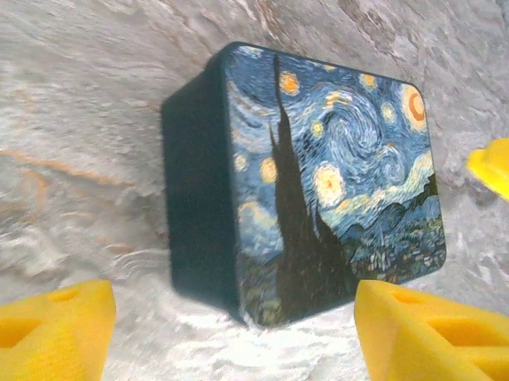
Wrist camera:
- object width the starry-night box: 12.6 cm.
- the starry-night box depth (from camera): 16.8 cm.
